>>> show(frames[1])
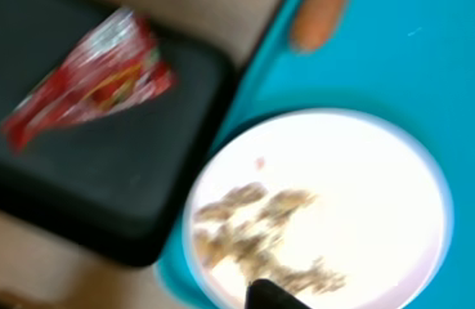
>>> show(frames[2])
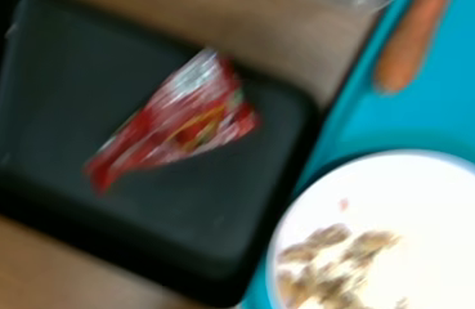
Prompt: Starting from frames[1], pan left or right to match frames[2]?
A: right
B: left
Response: B

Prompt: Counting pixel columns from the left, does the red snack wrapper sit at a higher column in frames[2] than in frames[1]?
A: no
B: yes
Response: B

